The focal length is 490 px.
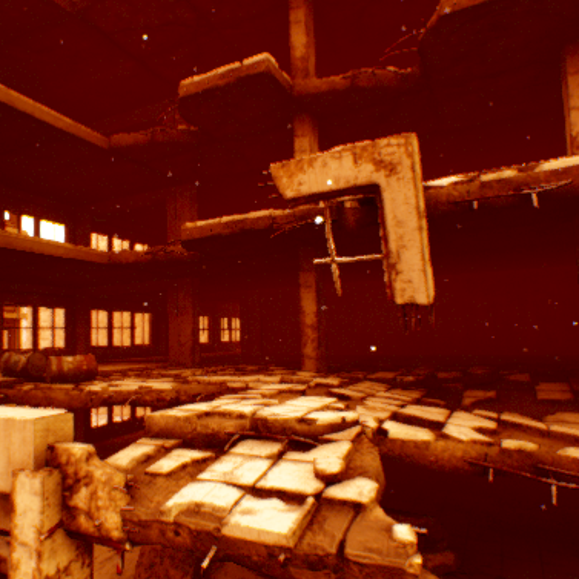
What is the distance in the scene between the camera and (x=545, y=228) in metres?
10.3

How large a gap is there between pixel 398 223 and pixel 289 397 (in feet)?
10.6

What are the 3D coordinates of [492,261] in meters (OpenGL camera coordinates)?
(5.44, 0.75, -14.55)

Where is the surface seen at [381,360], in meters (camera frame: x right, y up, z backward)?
(2.50, -2.02, -14.48)

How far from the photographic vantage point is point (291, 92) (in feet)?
34.2

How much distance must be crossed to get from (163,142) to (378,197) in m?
8.22

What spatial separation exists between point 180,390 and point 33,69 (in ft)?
36.3

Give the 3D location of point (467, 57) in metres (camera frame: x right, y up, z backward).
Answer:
(3.16, 4.24, -9.65)

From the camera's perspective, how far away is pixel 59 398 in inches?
324

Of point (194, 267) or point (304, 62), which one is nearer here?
point (304, 62)

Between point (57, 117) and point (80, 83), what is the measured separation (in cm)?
454

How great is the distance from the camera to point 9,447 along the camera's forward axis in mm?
4066

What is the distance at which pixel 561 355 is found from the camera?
50.9 ft

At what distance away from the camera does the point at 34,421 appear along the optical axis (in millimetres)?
3983

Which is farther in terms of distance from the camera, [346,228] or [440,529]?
[440,529]

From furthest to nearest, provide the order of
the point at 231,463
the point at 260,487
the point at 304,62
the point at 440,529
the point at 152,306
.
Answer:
the point at 152,306
the point at 304,62
the point at 440,529
the point at 231,463
the point at 260,487

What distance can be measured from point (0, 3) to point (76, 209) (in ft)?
24.6

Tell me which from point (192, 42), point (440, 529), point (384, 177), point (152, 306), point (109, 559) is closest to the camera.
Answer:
point (384, 177)

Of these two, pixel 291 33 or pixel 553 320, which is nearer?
pixel 291 33

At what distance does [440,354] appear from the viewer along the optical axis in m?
17.2

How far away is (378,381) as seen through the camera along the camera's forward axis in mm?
9623

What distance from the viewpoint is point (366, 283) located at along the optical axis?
18.3 m

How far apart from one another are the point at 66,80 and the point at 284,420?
1378cm
